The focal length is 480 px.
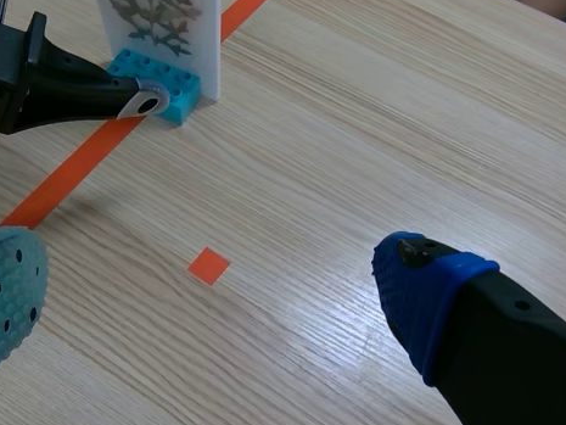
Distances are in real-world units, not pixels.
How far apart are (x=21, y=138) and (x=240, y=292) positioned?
0.19m

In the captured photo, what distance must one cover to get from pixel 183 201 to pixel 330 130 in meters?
0.13

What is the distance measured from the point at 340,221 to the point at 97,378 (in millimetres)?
185

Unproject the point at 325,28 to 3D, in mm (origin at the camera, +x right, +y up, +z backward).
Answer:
(37, 161, -429)

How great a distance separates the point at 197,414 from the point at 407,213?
0.20 metres

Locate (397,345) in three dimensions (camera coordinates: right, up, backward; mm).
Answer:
(71, -83, -298)

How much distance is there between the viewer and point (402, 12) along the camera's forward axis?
1.491 feet

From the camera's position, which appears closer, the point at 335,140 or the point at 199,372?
the point at 199,372

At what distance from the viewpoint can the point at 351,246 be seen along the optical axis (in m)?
0.33

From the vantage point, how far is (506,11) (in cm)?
47.9

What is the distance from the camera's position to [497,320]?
83 mm

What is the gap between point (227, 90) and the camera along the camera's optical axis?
0.38 metres

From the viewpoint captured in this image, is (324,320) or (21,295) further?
(324,320)

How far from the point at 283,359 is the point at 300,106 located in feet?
0.65

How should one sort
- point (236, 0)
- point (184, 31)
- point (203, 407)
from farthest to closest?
point (236, 0)
point (184, 31)
point (203, 407)

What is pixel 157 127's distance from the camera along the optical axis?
350 millimetres

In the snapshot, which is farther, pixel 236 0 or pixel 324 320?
pixel 236 0

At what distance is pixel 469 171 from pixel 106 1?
288 millimetres

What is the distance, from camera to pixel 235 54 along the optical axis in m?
0.40

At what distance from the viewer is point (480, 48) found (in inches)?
17.61

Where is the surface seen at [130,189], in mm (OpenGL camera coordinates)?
(-104, 16, -321)

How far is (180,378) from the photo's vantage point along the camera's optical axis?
267mm

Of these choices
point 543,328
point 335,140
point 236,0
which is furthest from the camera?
point 236,0
